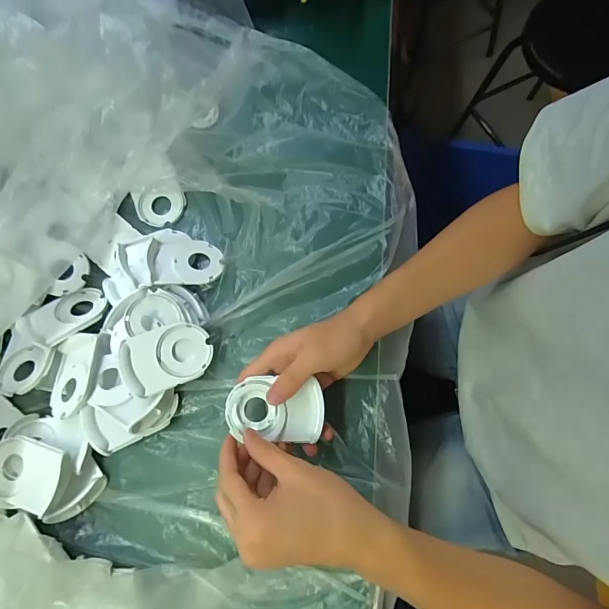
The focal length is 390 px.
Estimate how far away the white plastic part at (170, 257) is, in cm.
42.2
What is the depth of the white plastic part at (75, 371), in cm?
38.6
